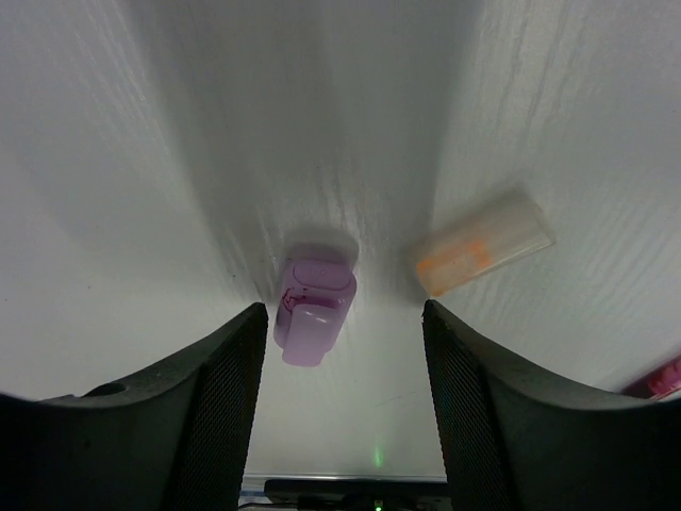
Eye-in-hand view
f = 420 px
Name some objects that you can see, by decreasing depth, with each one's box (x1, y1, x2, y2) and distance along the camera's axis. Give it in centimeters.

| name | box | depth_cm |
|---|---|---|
| dark red object | [622, 357, 681, 400] | 18.2 |
| purple plastic bottle | [273, 260, 356, 367] | 12.8 |

